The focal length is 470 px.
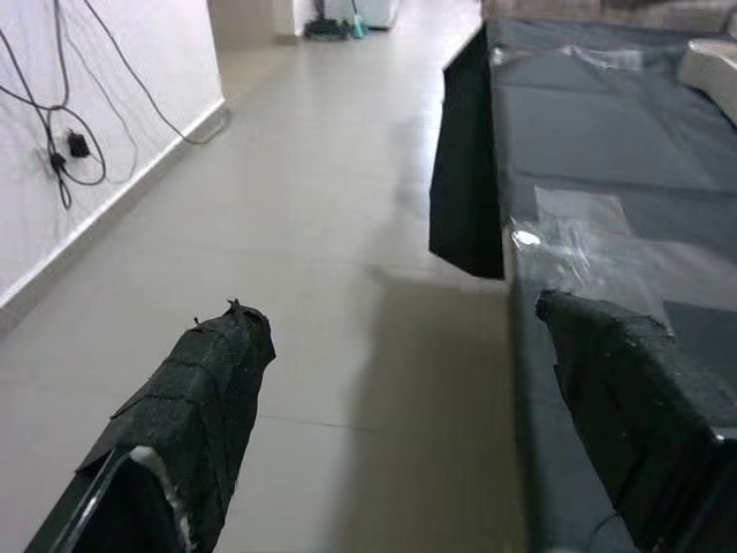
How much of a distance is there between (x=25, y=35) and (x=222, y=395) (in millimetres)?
1305

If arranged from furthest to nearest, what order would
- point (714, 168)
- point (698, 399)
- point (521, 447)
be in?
1. point (714, 168)
2. point (521, 447)
3. point (698, 399)

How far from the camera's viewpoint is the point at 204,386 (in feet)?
0.234

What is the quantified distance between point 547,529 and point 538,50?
0.583 m

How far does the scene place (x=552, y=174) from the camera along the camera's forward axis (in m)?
0.344

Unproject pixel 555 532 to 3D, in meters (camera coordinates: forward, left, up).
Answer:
(0.149, -0.058, -0.082)

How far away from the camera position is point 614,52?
22.92 inches

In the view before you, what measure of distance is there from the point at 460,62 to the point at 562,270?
0.638m

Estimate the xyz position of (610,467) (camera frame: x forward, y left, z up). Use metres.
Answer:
(0.077, -0.039, -0.031)

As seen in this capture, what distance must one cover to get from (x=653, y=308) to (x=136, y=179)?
1.532 metres

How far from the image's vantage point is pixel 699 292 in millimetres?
247

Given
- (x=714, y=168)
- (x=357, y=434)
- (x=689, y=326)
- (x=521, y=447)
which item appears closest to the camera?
(x=521, y=447)

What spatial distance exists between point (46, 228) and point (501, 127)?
1.164 m

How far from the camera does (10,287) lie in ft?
3.478

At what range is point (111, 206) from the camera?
1343mm

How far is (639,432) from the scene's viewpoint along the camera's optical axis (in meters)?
0.070

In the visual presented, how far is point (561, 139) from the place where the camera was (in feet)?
1.280

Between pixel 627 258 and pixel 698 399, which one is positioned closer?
pixel 698 399

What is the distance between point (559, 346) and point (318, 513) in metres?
0.794

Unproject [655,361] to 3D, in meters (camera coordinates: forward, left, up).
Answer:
(0.069, -0.042, -0.013)

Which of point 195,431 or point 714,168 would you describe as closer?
point 195,431

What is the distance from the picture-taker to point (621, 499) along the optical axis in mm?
74
